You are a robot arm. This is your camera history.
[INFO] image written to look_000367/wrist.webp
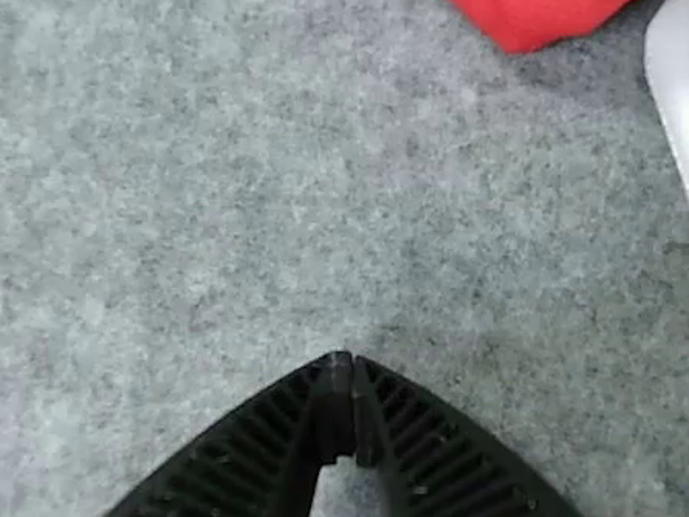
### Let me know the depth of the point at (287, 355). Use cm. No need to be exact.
Estimated at 15 centimetres.

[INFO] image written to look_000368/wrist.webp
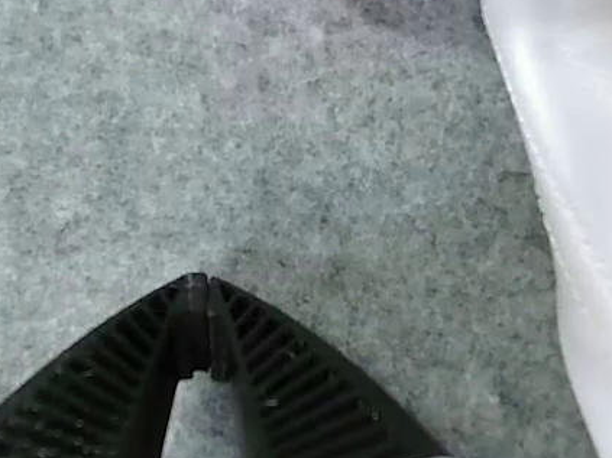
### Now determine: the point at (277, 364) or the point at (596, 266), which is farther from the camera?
The point at (596, 266) is further away.

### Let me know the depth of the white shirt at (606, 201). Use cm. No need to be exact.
That's 14 centimetres.

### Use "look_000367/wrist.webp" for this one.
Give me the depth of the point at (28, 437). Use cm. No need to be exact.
It's about 16 centimetres away.

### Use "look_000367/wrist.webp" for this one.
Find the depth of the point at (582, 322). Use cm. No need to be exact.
The point at (582, 322) sits about 14 centimetres away.

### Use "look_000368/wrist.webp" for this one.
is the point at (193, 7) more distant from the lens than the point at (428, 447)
yes

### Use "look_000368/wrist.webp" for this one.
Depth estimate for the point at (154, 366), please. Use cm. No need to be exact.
Its depth is about 11 centimetres.

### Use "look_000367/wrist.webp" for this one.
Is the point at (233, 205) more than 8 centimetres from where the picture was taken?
yes

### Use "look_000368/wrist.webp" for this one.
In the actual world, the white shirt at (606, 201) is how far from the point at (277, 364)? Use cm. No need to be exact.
That's roughly 8 centimetres.

